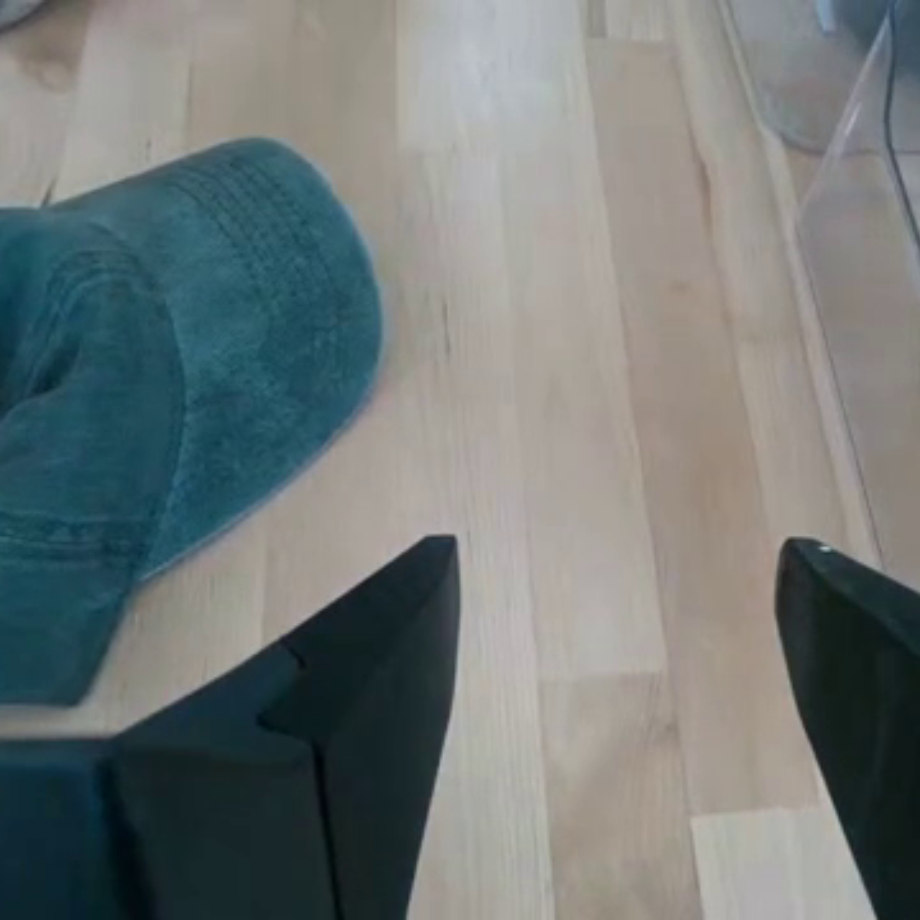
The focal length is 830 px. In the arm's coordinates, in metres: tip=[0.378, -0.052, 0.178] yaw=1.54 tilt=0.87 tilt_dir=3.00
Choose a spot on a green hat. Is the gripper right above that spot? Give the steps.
Green hat: at (52, 384)
Going straight down, the gripper lands at: (487, 786)
Offset right in the picture ≈ -0.150 m
Offset up in the picture ≈ 0.111 m
Picture right, in the arm's axes = (cos(yaw), sin(yaw)) = (cos(1.54), sin(1.54)) = (0.031, 1.000)
Picture up, in the arm's axes = (-sin(yaw), cos(yaw)) = (-1.000, 0.031)
Move = offset right × picture right + offset up × picture up = -0.150 × (0.031, 1.000) + 0.111 × (-1.000, 0.031) = (-0.116, -0.147) m
Target = tip + move = (0.378, -0.052) + (-0.116, -0.147) = (0.262, -0.199) m
Length of the move = √((-0.116)² + (-0.147)²) = 0.187 m
Lined up (within 0.02 m)? 0.187 ≥ 0.02, so no
